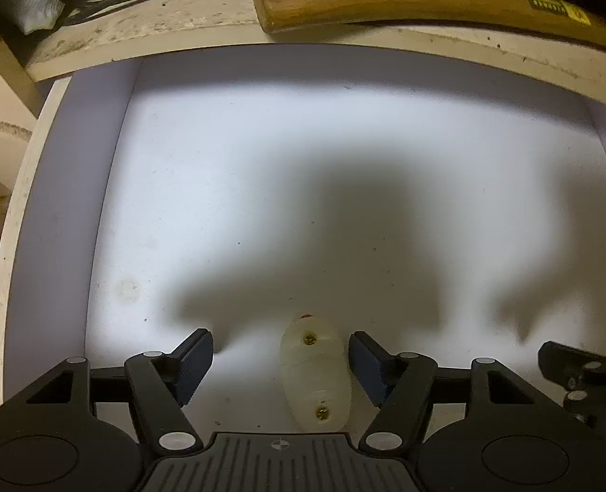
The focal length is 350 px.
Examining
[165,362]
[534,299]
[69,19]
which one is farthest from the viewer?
[534,299]

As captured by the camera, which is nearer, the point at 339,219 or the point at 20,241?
the point at 20,241

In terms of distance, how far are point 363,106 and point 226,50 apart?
0.112m

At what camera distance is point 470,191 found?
0.656 feet

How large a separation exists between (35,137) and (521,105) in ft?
1.075

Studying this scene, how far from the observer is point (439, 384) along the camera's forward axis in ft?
0.297

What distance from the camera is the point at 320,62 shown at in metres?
0.228

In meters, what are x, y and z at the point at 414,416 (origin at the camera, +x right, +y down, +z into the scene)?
(0.026, 0.038, 0.069)

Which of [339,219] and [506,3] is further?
[339,219]

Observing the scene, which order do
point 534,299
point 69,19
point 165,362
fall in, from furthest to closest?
1. point 534,299
2. point 69,19
3. point 165,362

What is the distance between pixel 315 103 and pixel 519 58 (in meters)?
0.130

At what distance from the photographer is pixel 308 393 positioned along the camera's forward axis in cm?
13.7

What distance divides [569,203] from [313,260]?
197 mm

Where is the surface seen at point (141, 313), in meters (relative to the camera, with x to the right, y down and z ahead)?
(-0.085, 0.035, 0.170)

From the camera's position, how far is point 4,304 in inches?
4.00

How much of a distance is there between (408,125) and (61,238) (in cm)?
21.4

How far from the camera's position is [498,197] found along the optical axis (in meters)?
0.200

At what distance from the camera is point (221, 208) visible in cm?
19.0

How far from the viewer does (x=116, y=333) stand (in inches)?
6.51

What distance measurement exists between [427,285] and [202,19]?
17.2 centimetres

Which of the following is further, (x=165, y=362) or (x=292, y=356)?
(x=292, y=356)

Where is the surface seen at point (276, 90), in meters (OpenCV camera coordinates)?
(-0.017, -0.103, 0.218)

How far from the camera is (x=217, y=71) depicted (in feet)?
0.730
